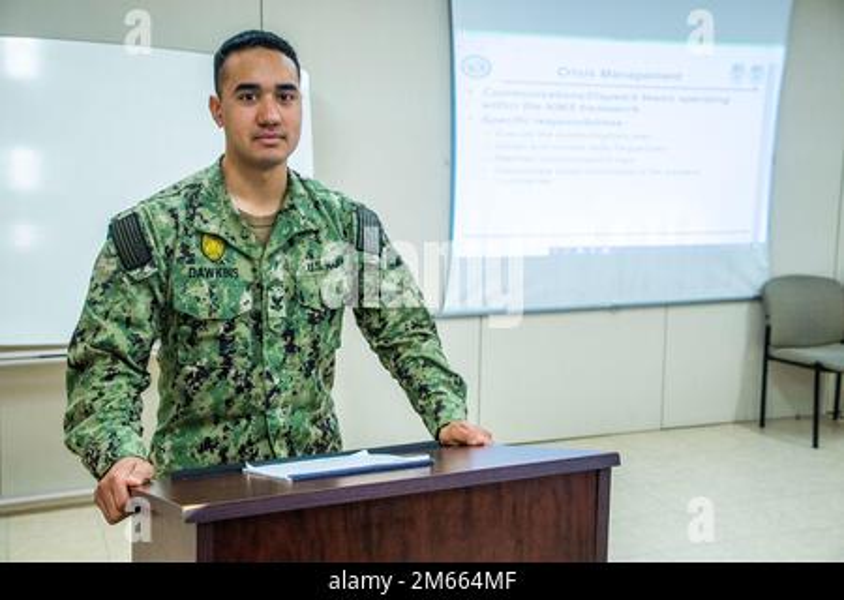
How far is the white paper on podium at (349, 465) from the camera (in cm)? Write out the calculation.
Edges: (250, 475), (430, 455)
Physical size ≈ 25.8 cm
Size in pixels = √((430 - 250)² + (475 - 455)²) = 181 px
Focal length ≈ 950 px
Distance = focal length × physical size / size in pixels = 950 × 25.8 / 181 = 135.4 cm
